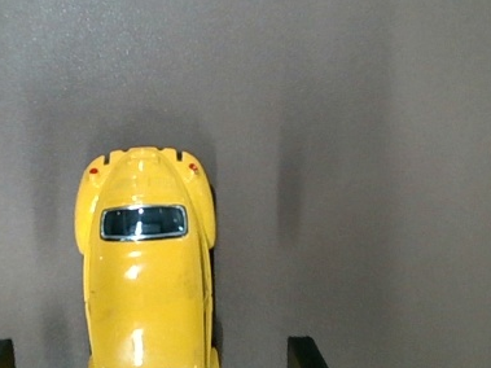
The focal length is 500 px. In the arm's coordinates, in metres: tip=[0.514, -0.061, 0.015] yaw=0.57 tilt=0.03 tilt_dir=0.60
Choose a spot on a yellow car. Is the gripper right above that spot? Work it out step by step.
Yellow car: pixel (147, 227)
Where the gripper would land: (152, 347)
Error right in the picture ≈ -0.001 m
Error up in the picture ≈ 0.041 m
Picture right, in the arm's axes = (cos(yaw), sin(yaw)) = (cos(0.57), sin(0.57)) = (0.842, 0.540)
Picture up, in the arm's axes = (-sin(yaw), cos(yaw)) = (-0.540, 0.842)
Move = error right × picture right + error up × picture up = -0.001 × (0.842, 0.540) + 0.041 × (-0.540, 0.842) = (-0.023, 0.034) m
Goal = tip + move = (0.514, -0.061) + (-0.023, 0.034) = (0.491, -0.027) m
Distance to move = √((-0.023)² + 0.034²) = 0.041 m
Lined up (within 0.02 m)? 0.041 ≥ 0.02, so no
